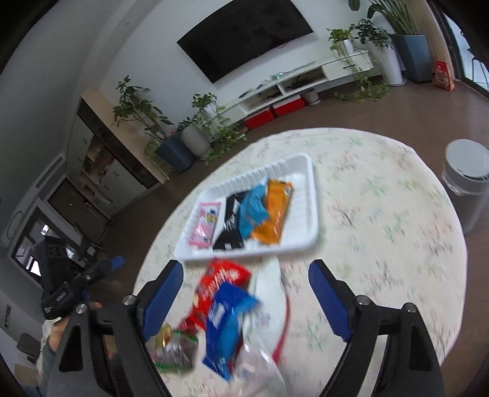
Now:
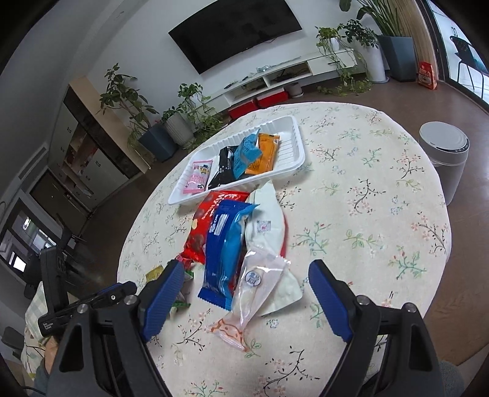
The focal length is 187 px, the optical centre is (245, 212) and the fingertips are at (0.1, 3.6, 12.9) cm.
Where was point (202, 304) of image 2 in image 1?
[205, 370]
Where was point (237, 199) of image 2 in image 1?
[237, 282]
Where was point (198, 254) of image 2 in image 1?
[201, 324]
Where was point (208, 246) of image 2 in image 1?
[208, 328]
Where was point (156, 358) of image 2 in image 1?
out of view
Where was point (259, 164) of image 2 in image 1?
[266, 228]
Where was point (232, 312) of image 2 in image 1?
[230, 390]
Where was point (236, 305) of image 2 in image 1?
[233, 385]
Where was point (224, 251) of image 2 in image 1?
[222, 340]
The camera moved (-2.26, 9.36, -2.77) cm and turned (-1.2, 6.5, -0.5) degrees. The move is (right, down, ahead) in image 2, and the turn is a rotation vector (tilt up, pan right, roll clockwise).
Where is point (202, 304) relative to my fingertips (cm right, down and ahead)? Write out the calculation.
Match in image 1: (205, 370)
Lens distortion: too large to triangulate
Depth ≈ 20.5 cm
Right of the camera ≈ -5.3 cm
Down from the camera ≈ 11.3 cm
From the fingertips = (right, down, depth) − fingertips = (-5.3, 11.3, 20.5) − (0.1, 3.6, 12.9) = (-5.4, 7.7, 7.6) cm
If I closed now, would that point be between the fingertips? no
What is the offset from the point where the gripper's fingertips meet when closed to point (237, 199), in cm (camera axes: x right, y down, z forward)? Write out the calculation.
Match in image 1: (237, 282)
Lens distortion: small
Without the rotation = (237, 282) rotated by (1.2, -6.5, 0.5) degrees = (215, 278)
Disparity in y = 278 − 199 = 79 px
Pixels from centre = 278 − 212 = 66 px
Depth = (focal length × move down − pixels from centre × move ahead) / disparity = (187 × 9.36 − 66 × (-2.77)) / 79 = (1750.32 − (-182.82)) / 79 = 1933.14 / 79 = 24.5 cm
Right of the camera = (x − centre x) × depth / focal length = (237 − 245) × 24.5 / 187 = -1.0 cm
Down from the camera = (y − centre y) × depth / focal length = (199 − 212) × 24.5 / 187 = -1.7 cm
From the fingertips = (right, down, depth) − fingertips = (-1.0, -1.7, 24.5) − (0.1, 3.6, 12.9) = (-1.1, -5.3, 11.6) cm
If I closed now, would that point be between the fingertips? no
